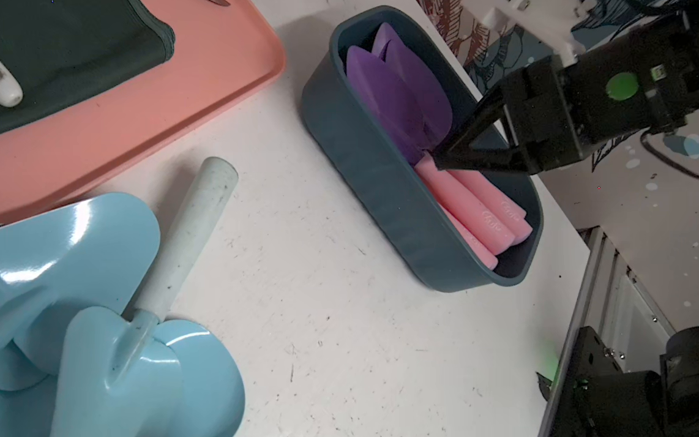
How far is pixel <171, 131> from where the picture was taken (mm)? 271 mm.
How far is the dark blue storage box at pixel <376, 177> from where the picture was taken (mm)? 345 mm.
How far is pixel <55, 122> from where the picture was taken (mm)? 219 mm.
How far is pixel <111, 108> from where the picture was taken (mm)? 247 mm.
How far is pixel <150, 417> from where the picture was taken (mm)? 189 mm.
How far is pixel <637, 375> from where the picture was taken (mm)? 439 mm.
